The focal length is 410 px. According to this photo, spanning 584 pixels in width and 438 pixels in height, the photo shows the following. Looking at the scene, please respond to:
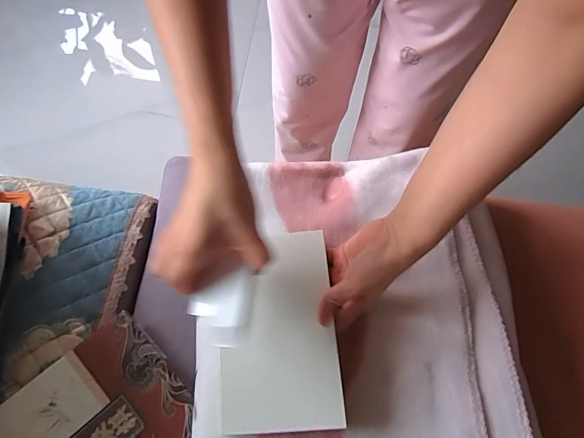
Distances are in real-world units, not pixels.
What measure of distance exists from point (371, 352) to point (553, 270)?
22.49 inches

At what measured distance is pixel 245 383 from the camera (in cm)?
39.0

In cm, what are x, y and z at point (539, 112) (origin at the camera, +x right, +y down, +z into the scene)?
(17.4, -7.5, 30.4)

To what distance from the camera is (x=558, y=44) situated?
0.287 m

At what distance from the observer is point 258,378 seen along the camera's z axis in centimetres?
39.2

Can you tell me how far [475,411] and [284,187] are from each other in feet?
1.031

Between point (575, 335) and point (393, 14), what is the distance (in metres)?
0.629

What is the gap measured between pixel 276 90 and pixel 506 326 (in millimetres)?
476

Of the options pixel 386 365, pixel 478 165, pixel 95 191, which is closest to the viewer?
pixel 478 165

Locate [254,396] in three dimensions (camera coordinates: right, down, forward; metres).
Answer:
(-0.037, 0.171, 0.384)

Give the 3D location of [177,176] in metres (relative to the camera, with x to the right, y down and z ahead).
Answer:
(-0.176, -0.064, 0.618)

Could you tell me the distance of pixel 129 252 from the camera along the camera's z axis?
1.826 feet

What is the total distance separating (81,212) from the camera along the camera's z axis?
56.4 cm

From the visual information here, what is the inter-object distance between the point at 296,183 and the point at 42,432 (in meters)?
0.396

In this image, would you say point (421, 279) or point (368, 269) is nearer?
point (368, 269)

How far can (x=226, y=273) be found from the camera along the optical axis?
34.5 centimetres

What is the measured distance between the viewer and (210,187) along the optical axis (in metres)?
0.319

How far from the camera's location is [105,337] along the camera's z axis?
0.465 meters

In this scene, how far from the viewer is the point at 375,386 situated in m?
0.425

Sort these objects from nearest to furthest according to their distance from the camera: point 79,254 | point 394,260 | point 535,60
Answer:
point 535,60
point 394,260
point 79,254

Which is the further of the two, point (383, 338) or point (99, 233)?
point (99, 233)

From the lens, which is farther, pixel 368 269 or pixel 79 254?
pixel 79 254

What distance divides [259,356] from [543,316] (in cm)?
63.1
